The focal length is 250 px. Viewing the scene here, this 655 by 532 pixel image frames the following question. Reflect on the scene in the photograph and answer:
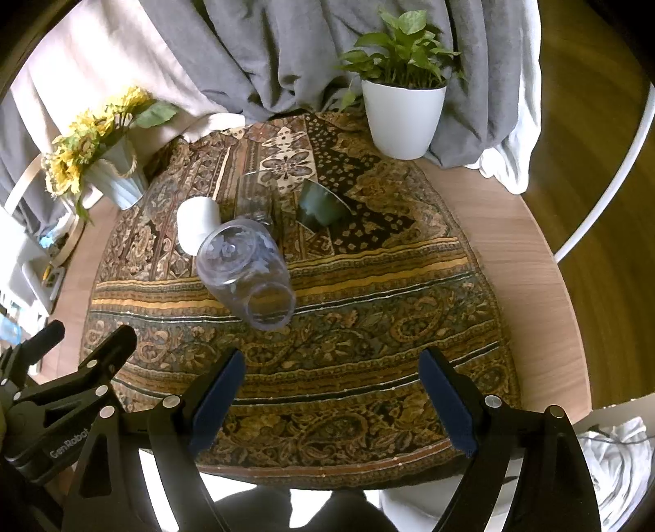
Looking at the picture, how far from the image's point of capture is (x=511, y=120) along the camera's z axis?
0.887 ft

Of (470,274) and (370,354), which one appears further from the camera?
(470,274)

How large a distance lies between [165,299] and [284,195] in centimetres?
24.3

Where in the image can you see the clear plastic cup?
(246,272)

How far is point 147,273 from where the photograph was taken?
1.095 feet

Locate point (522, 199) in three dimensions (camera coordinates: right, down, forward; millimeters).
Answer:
(355, -150, 350)

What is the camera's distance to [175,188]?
1.426ft

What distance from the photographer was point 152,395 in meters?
0.24

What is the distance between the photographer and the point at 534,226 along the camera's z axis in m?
0.32

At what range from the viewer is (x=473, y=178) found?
0.38 meters

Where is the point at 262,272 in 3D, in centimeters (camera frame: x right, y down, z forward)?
(-5.1, -0.6, 18.5)

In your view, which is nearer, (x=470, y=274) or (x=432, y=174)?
(x=470, y=274)

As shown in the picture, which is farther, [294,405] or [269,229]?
[269,229]

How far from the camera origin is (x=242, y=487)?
0.615 feet

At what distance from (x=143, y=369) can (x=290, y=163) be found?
417mm

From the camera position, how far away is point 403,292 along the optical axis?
11.15 inches

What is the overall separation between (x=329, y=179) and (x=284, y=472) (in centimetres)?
41.0

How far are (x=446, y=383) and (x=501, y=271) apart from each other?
0.915 feet
